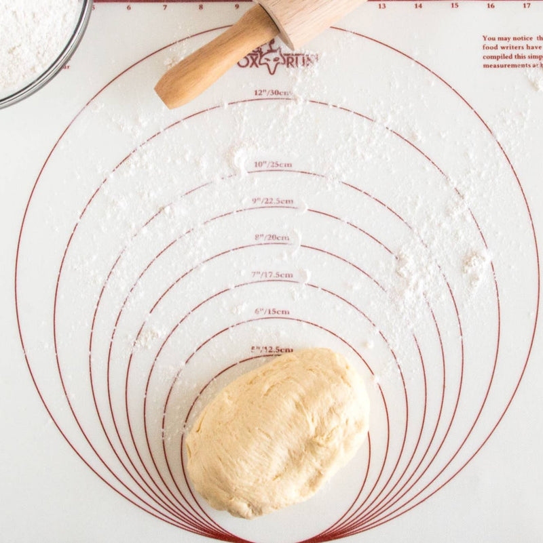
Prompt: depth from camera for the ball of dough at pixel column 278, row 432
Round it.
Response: 57 cm

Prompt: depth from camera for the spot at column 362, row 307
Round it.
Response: 62 cm

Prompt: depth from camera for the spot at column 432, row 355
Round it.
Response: 62 cm

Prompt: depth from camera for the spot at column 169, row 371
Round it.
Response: 62 cm

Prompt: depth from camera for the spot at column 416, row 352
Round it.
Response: 62 cm

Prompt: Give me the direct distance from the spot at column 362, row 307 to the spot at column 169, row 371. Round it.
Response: 15 cm

